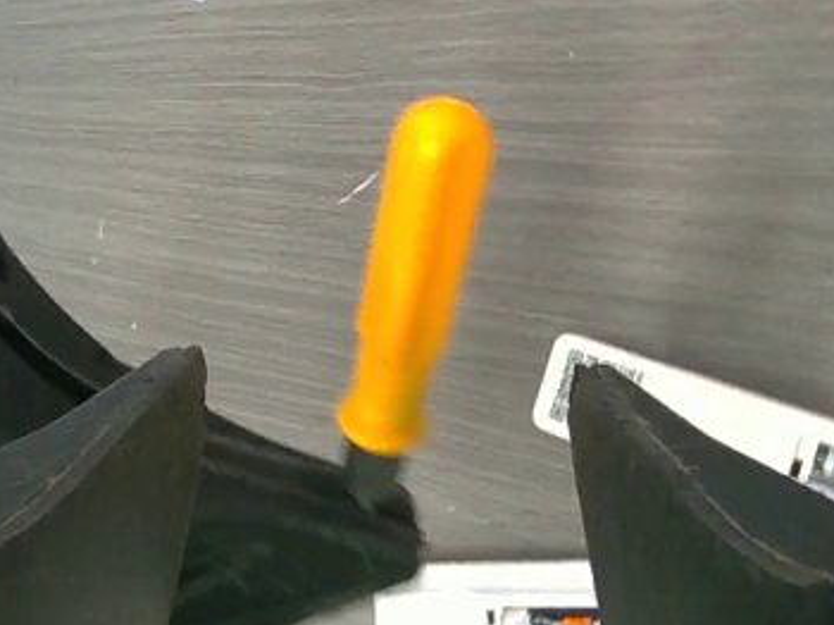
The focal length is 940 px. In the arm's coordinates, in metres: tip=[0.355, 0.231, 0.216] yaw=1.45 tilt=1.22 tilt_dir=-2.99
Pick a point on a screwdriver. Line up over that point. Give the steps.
Screwdriver: pixel (437, 168)
Going straight down, the gripper lands at: (753, 446)
Error right in the picture ~ 0.003 m
Error up in the picture ~ 0.038 m
Picture right, in the arm's axes = (cos(yaw), sin(yaw)) = (cos(1.45), sin(1.45)) = (0.121, 0.993)
Picture up, in the arm's axes = (-sin(yaw), cos(yaw)) = (-0.993, 0.121)
Move = error right * picture right + error up * picture up = 0.003 * (0.121, 0.993) + 0.038 * (-0.993, 0.121) = (-0.037, 0.008) m
New position = tip + move = (0.355, 0.231) + (-0.037, 0.008) = (0.318, 0.239) m
Length of the move = sqrt((-0.037)**2 + 0.008**2) = 0.038 m
Lined up before the move (within 0.02 m)? 0.038 >= 0.02, so no
